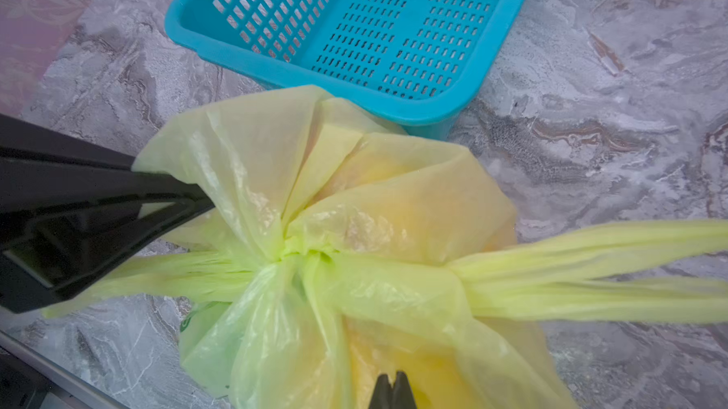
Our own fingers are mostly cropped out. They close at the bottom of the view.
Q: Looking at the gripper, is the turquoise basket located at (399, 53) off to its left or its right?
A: Right.
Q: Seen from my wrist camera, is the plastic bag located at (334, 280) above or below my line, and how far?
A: Up 27 mm.
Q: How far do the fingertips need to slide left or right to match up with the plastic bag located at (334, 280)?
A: Left 19 mm.
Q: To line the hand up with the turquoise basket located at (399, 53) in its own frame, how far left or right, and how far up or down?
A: Right 15 mm; up 116 mm.
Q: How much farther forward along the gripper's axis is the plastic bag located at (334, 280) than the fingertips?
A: 22 mm.
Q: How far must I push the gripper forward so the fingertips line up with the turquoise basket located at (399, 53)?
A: 282 mm.
